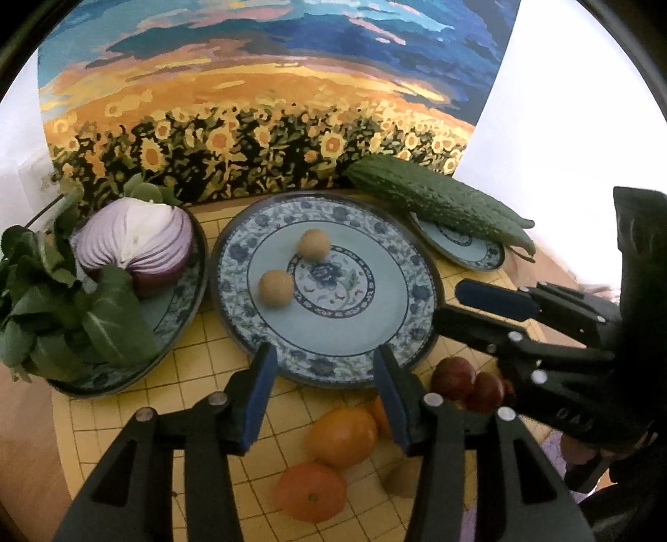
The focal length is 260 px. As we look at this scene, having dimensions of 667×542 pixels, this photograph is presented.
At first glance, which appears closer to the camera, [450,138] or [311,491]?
[311,491]

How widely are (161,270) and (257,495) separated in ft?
0.449

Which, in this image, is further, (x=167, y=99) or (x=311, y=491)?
(x=167, y=99)

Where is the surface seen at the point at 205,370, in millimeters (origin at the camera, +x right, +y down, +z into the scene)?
(-71, 52, 137)

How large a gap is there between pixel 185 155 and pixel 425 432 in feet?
0.799

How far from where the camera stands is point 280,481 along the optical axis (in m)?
0.095

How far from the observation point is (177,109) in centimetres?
14.1

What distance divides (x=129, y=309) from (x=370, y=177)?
0.692 ft

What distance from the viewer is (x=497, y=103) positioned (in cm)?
22.6

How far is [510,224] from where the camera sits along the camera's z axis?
0.240 m

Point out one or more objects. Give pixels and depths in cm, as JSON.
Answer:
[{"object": "large patterned plate", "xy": [325, 359], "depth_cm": 15.0}]

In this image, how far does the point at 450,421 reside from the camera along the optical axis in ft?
0.206

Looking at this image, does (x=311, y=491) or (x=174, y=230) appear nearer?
(x=311, y=491)

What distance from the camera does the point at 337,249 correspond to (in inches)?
8.21

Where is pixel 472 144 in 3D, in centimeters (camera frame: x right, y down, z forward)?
(22.5, -21.0, 29.0)

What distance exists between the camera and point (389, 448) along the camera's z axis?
0.130 meters

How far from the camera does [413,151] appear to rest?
0.886ft

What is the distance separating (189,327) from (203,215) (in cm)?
11.1
